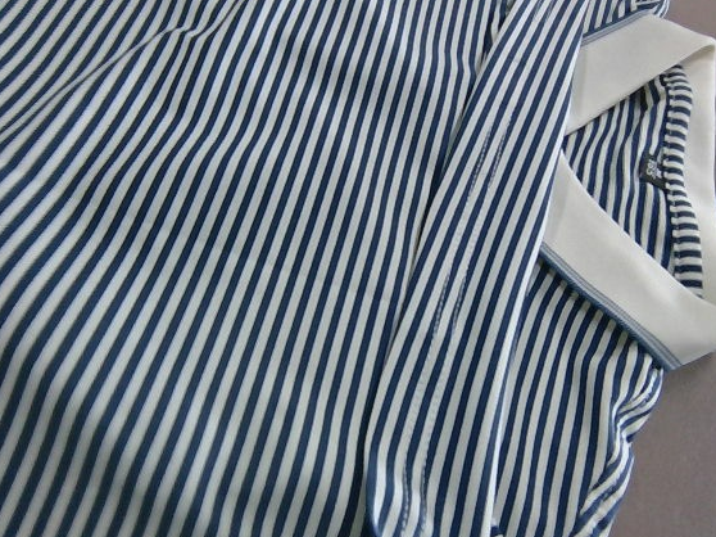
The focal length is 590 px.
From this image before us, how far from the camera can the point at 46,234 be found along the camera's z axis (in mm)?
192

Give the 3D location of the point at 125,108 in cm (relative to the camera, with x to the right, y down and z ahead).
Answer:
(-8.7, -5.9, 22.2)

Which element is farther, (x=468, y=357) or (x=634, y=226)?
(x=634, y=226)

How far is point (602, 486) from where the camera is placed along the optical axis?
0.20 metres

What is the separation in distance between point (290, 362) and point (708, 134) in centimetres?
23.6

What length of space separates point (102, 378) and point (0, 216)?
0.204 feet

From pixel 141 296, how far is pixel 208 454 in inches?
2.19

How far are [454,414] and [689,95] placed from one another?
0.680 ft

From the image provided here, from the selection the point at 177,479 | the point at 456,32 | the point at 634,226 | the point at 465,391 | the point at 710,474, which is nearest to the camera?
the point at 177,479

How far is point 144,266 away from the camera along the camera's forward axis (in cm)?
19.7

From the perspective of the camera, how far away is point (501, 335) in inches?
8.01

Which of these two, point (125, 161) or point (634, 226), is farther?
point (634, 226)

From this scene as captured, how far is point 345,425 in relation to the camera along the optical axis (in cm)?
19.1

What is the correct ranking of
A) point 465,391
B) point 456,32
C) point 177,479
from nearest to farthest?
point 177,479
point 465,391
point 456,32

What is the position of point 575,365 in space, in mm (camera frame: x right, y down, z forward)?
(82, 37, 223)

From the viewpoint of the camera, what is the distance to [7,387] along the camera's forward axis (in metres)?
0.17

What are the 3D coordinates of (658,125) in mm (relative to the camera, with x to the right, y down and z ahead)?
(144, -68, 283)

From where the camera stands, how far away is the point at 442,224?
0.23 m

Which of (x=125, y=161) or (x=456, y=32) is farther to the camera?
(x=456, y=32)

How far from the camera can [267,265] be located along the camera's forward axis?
0.683ft

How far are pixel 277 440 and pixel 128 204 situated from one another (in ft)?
0.31

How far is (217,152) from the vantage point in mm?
222

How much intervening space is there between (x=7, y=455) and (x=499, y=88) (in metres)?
0.23
